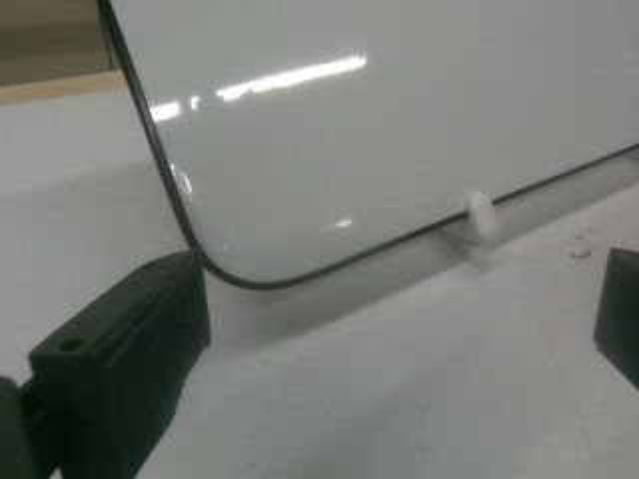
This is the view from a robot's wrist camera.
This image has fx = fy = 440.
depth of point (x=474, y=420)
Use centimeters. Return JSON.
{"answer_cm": 15.2}
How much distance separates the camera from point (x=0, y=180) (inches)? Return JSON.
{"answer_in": 10.4}
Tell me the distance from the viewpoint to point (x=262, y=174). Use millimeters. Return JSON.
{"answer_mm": 166}
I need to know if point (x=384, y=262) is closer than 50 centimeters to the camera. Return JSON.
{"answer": true}
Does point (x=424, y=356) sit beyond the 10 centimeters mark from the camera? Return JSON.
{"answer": true}
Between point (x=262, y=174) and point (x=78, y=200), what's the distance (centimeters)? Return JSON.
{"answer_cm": 13.9}
